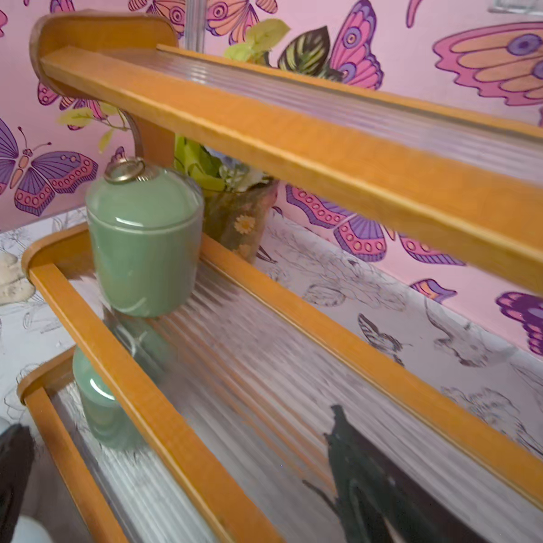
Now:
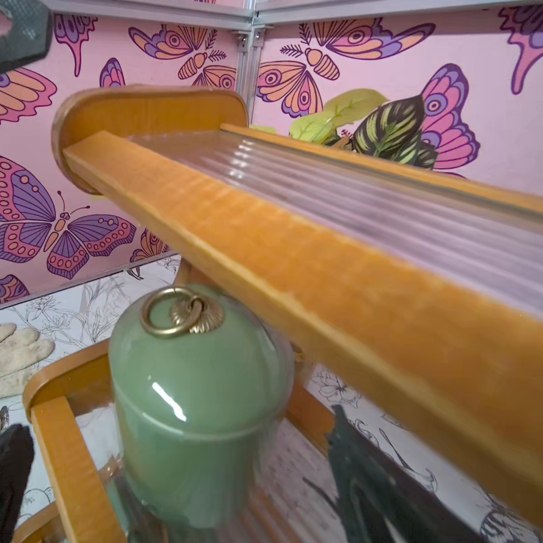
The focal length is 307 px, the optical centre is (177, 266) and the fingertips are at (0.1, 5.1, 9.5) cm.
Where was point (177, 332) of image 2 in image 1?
[128, 178]
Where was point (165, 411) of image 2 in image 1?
[124, 226]
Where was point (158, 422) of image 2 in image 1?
[124, 229]
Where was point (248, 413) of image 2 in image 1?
[177, 218]
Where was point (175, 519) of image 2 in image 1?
[140, 311]
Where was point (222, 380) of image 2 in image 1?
[158, 203]
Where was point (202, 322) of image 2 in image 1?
[144, 174]
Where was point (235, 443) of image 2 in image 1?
[172, 235]
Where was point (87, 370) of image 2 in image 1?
[69, 243]
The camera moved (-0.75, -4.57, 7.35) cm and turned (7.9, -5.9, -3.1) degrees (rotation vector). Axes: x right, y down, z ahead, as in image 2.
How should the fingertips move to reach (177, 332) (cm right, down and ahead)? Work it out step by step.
In image 1: (128, 178)
Lens distortion: small, but non-square pixels can throw off triangulation
Depth ≈ 11.5 cm
Right of the camera ≈ 0.0 cm
Down from the camera ≈ 2.3 cm
From the fingertips = (right, down, depth) - fingertips = (0.0, 2.3, 11.5) - (0.1, 5.1, 9.5) = (-0.1, -2.8, 2.0) cm
Between the fingers? no
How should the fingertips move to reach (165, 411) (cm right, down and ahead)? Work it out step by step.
In image 1: (124, 226)
Lens distortion: small, but non-square pixels can throw off triangulation
Depth ≈ 10.6 cm
Right of the camera ≈ -0.4 cm
Down from the camera ≈ 4.7 cm
From the fingertips = (right, down, depth) - fingertips = (-0.4, 4.7, 10.6) - (0.1, 5.1, 9.5) = (-0.5, -0.4, 1.1) cm
Between the fingers? maybe
